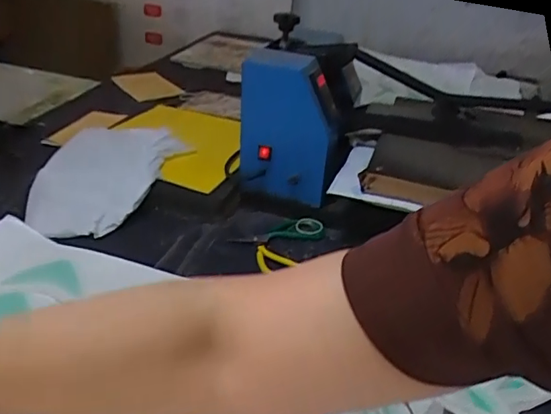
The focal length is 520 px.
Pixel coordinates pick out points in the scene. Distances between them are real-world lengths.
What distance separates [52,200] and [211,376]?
0.85 metres

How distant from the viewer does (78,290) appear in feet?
2.72

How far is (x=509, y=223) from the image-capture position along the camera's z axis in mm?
225

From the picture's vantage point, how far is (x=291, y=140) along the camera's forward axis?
0.92m

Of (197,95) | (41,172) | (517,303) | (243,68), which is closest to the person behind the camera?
(517,303)

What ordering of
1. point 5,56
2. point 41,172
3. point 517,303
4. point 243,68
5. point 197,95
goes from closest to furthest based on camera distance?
point 517,303, point 243,68, point 41,172, point 197,95, point 5,56

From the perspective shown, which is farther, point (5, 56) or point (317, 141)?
point (5, 56)

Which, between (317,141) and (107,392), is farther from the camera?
(317,141)

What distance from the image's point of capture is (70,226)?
105.6cm

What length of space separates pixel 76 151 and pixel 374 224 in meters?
0.59

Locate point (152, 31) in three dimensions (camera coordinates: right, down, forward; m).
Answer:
(-0.629, -0.899, 2.658)

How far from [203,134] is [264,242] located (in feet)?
1.32

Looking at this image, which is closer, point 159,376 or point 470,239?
point 470,239

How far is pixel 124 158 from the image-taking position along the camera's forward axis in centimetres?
103.4

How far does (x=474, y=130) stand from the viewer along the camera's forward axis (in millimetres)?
908

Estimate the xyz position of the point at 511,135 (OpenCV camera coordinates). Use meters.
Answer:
(0.414, -0.125, 0.909)

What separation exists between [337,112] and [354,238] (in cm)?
22.9

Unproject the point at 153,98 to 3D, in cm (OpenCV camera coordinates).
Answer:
(-35.7, -31.7, 151.8)

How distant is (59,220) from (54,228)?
18mm

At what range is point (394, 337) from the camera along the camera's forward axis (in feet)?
0.84

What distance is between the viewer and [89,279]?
84.6 cm

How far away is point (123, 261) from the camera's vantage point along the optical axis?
84.1 cm

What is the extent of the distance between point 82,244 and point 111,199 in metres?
0.20
